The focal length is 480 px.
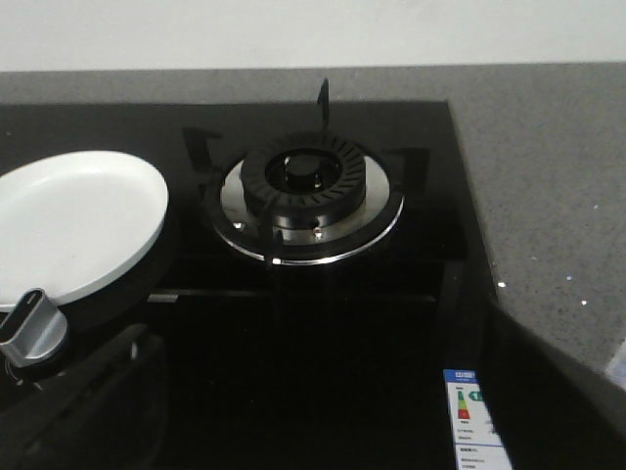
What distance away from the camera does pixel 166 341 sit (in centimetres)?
33.8

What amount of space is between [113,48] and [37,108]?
131mm

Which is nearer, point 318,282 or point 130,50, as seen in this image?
point 318,282

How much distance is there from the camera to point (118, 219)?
1.382 ft

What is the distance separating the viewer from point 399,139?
0.506 m

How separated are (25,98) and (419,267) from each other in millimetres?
541

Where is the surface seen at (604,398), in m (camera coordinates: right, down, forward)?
(0.042, 0.025, 0.070)

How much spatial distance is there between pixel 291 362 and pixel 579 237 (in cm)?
25.8

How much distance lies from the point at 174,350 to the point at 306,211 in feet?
0.473

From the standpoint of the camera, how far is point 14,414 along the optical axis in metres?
0.067

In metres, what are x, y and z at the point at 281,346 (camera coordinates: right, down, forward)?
(-0.020, 0.084, 0.330)

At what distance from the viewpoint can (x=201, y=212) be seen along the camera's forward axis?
43.2cm

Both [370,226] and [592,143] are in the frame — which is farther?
[592,143]

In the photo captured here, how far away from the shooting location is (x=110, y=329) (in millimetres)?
347

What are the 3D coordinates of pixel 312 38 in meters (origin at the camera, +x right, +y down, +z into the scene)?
(0.003, -0.241, 0.631)

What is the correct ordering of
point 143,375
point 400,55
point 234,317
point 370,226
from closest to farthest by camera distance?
point 143,375, point 234,317, point 370,226, point 400,55

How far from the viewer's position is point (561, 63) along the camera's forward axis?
631 mm

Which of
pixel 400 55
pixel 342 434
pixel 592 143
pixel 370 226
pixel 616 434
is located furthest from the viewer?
pixel 400 55

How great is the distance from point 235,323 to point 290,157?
0.166 metres

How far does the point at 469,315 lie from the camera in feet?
1.117

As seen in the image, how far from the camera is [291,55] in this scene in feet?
2.127

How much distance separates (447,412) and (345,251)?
14.0cm

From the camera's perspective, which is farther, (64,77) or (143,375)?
(64,77)
